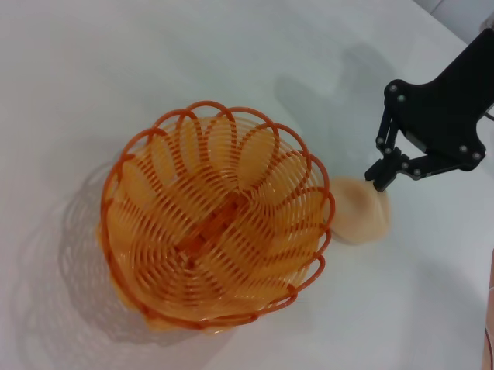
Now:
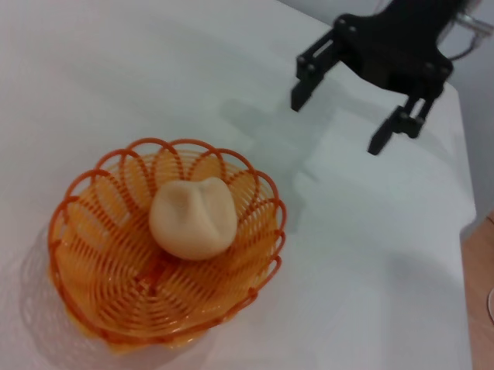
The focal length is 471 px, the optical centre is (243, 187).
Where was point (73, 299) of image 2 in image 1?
[120, 269]
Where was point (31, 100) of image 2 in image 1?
[91, 29]
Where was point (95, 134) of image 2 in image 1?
[151, 79]
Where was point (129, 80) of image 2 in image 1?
[192, 23]
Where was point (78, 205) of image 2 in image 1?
[133, 163]
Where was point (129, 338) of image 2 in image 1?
[169, 318]
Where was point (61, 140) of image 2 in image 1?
[117, 79]
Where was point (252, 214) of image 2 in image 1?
[297, 198]
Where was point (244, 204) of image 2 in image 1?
[291, 186]
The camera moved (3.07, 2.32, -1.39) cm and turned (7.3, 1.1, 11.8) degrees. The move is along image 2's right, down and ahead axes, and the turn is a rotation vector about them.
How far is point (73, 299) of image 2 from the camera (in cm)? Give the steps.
In image 1: (120, 269)
Lens distortion: small
Corrected for the turn = (120, 269) rotated by (-7.3, -1.1, -11.8) degrees = (132, 358)
Disparity in x = 132 - 73 = 59 px
Pixels from centre = 132 - 243 = -111 px
Depth = (focal length · move right - pixels from centre · move ahead) / disparity = (471 · 3.07 - (-111) · (-1.39)) / 59 = (1445.97 - 154.29) / 59 = 1291.68 / 59 = 21.9 cm
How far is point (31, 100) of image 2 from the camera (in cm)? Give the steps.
In image 1: (91, 29)
Lens distortion: small
Corrected for the turn = (91, 29) rotated by (-7.3, -1.1, -11.8) degrees = (63, 126)
Disparity in x = 63 - 31 = 32 px
Pixels from centre = 63 - 243 = -180 px
Depth = (focal length · move right - pixels from centre · move ahead) / disparity = (471 · 3.07 - (-180) · (-1.39)) / 32 = (1445.97 - 250.2) / 32 = 1195.77 / 32 = 37.4 cm
